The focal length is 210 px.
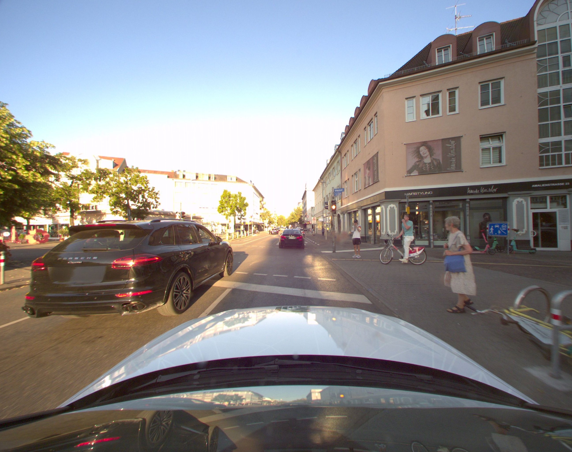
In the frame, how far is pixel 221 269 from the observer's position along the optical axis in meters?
6.02

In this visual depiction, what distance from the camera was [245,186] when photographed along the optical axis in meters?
73.2

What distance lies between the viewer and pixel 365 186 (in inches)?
712

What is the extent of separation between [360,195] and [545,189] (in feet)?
36.0

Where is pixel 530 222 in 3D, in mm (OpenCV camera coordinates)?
(13447, -103, 11950)

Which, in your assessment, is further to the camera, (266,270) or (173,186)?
(173,186)

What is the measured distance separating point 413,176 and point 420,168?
62 centimetres

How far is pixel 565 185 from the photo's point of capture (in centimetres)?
1126

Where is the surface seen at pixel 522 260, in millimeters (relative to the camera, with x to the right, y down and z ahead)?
(9333, 1402, 8573)

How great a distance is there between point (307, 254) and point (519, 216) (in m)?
12.0

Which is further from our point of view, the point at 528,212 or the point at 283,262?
the point at 528,212

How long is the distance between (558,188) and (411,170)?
280 inches

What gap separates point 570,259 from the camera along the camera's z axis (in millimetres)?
8697

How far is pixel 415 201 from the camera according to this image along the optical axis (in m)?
14.1

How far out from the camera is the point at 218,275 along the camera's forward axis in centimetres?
624

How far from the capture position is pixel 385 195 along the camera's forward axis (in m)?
14.4

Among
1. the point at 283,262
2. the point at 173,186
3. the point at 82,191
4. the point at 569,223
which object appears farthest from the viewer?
the point at 173,186

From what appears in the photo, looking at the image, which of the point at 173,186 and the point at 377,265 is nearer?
the point at 377,265

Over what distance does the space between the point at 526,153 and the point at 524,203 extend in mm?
2736

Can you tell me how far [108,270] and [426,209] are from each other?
15774 mm

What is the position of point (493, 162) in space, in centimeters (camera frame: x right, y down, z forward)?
(1205, -363, 1267)

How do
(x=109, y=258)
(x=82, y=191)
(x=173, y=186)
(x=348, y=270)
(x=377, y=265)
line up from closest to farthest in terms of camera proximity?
(x=109, y=258) → (x=348, y=270) → (x=377, y=265) → (x=82, y=191) → (x=173, y=186)

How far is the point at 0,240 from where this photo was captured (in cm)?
1009
